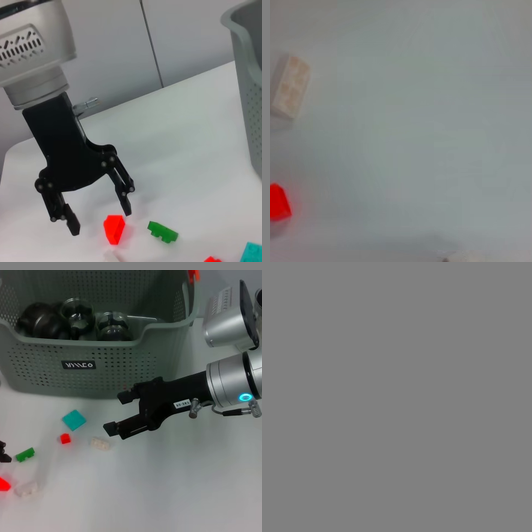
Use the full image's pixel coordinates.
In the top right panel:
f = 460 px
(1) Looking at this picture, how long is the pale block near (x=289, y=85) in m?
Solution: 0.033 m
